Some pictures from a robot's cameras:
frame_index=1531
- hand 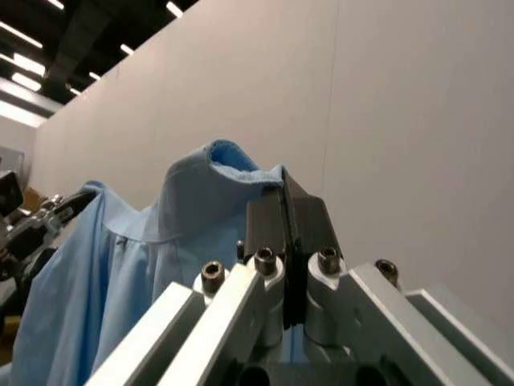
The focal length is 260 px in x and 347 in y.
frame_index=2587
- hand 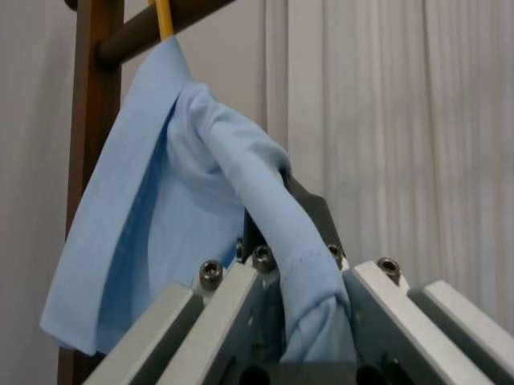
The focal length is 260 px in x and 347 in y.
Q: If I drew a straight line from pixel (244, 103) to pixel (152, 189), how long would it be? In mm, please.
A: 482 mm
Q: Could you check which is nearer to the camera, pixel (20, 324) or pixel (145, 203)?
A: pixel (145, 203)
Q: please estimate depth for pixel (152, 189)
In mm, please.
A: 175 mm
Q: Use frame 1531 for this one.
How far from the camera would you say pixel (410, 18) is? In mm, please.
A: 655 mm
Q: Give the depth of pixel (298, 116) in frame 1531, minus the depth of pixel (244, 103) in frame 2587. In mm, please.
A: 199 mm
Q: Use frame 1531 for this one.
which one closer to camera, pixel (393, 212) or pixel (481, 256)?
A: pixel (481, 256)
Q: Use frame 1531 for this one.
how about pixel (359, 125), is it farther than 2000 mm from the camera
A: no
